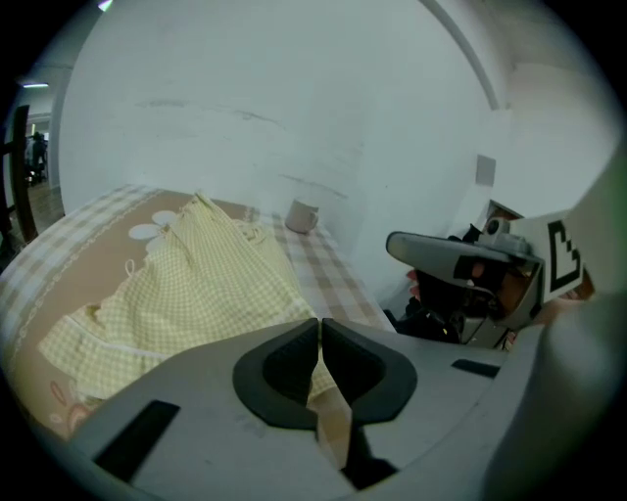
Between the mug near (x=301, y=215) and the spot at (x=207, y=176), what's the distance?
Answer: about 0.331 m
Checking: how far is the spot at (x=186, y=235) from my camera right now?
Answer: about 0.219 m
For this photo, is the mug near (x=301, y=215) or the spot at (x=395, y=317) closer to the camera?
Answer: the mug near (x=301, y=215)
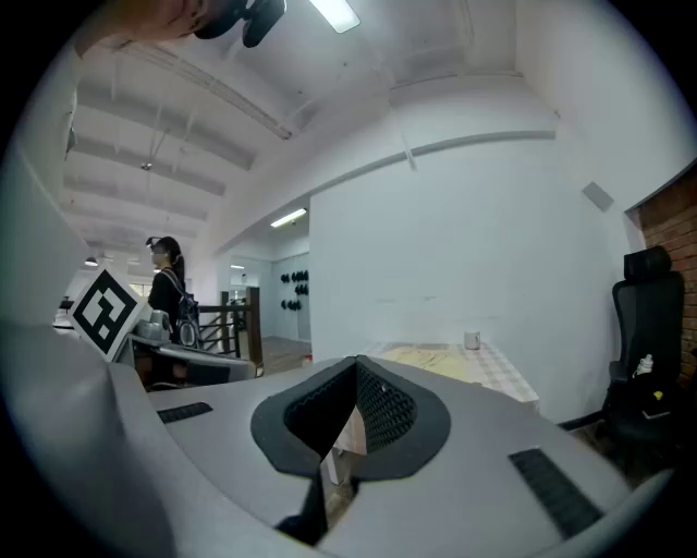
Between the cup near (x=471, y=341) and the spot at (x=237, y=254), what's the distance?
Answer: about 5.046 m
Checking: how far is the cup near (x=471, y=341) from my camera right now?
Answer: about 0.704 m
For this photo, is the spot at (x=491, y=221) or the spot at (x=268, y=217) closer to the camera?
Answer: the spot at (x=491, y=221)
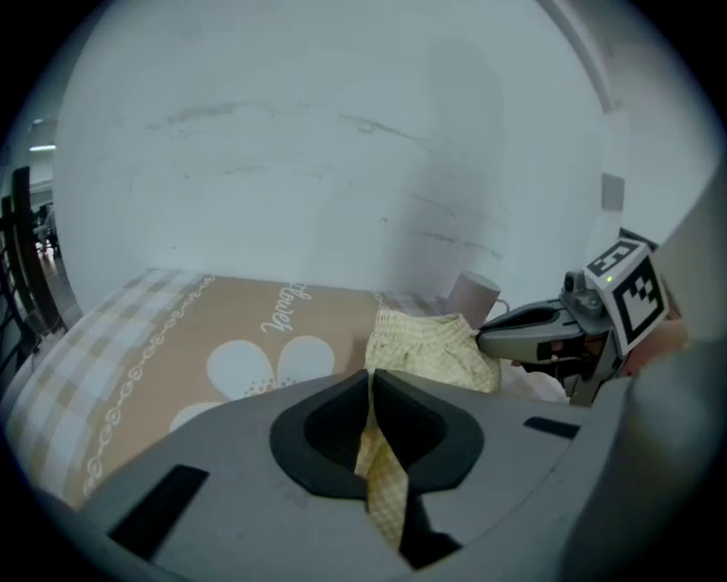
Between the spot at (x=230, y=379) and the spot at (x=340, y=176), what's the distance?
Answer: about 0.293 m
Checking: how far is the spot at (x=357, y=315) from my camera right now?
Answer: about 0.261 m
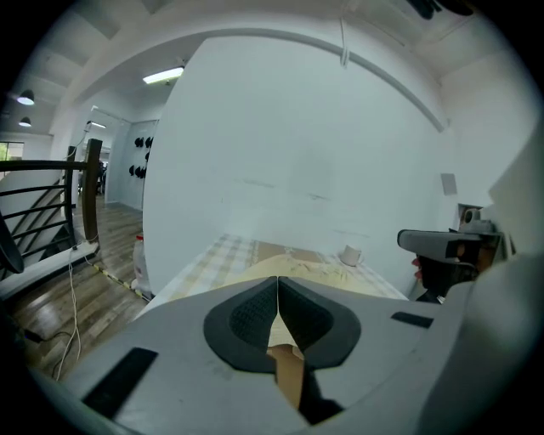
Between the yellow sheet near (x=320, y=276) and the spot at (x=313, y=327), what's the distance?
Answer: about 0.423 m
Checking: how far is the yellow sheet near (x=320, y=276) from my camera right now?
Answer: about 0.431 m
